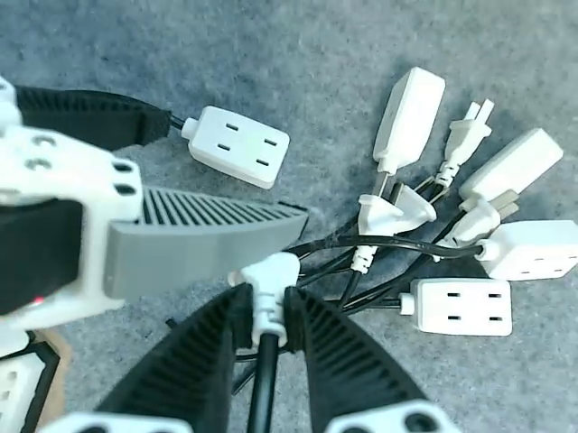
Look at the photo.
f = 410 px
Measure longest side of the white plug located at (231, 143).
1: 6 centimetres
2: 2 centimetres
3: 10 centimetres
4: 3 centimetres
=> 1: 6 centimetres
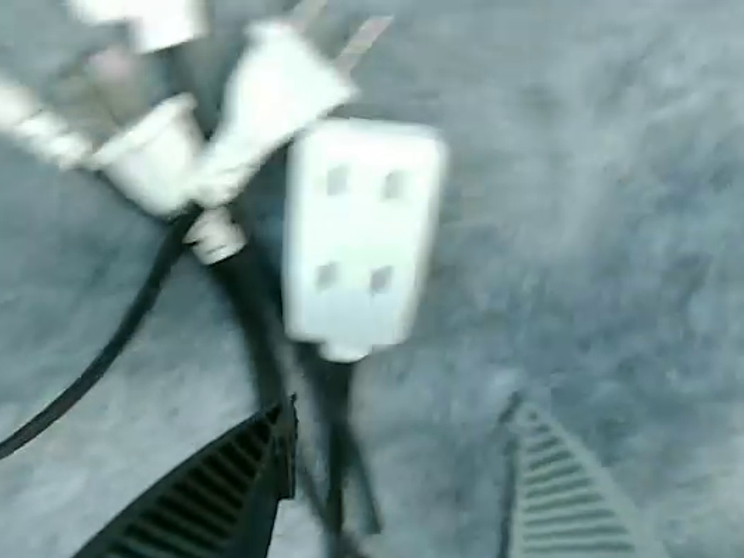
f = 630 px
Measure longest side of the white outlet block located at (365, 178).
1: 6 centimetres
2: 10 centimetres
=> 1: 6 centimetres
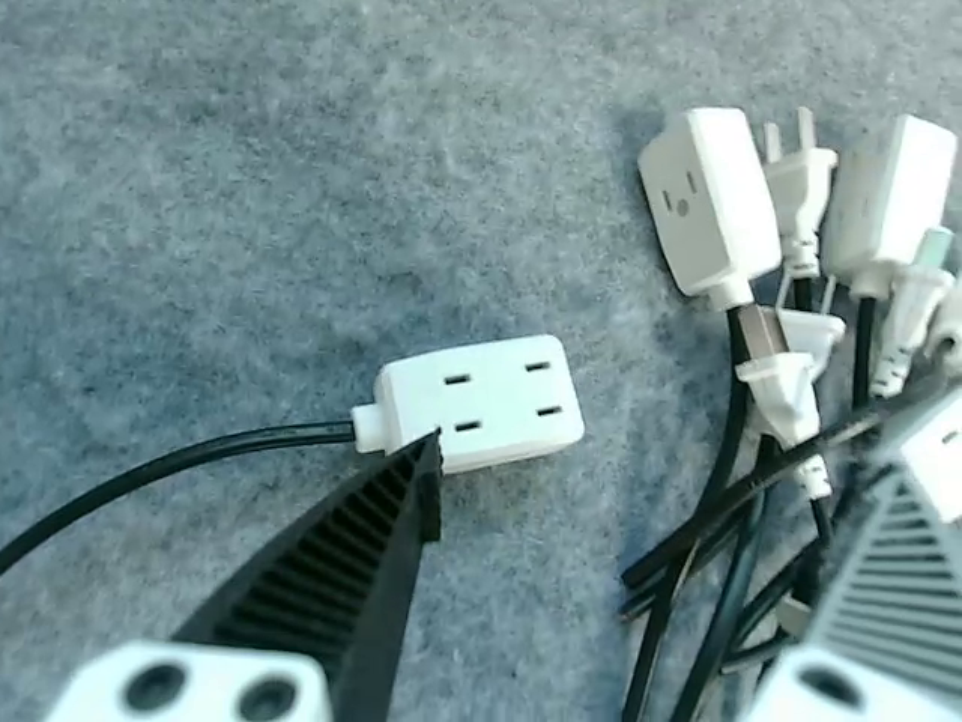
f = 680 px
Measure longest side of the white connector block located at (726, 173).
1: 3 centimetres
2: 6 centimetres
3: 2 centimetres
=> 2: 6 centimetres
